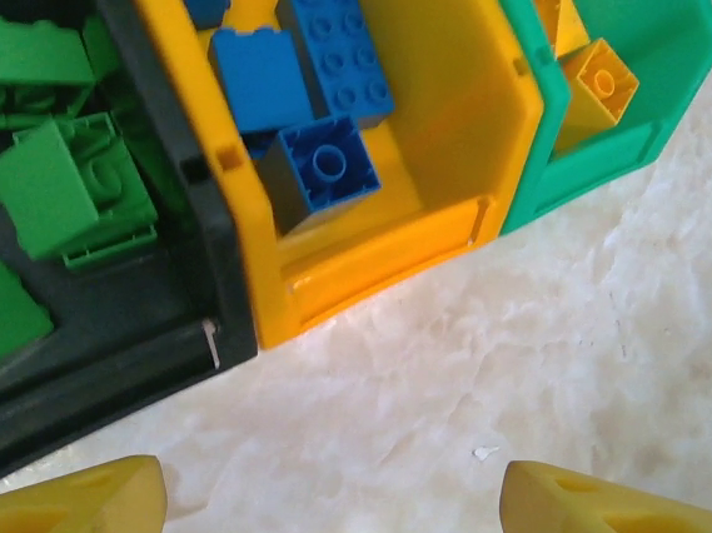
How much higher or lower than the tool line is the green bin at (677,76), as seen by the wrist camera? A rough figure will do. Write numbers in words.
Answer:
up seven centimetres
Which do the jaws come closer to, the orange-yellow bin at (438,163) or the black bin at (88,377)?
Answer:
the black bin
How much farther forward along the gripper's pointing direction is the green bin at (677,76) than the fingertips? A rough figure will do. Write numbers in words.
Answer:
nineteen centimetres
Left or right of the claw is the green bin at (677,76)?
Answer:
right
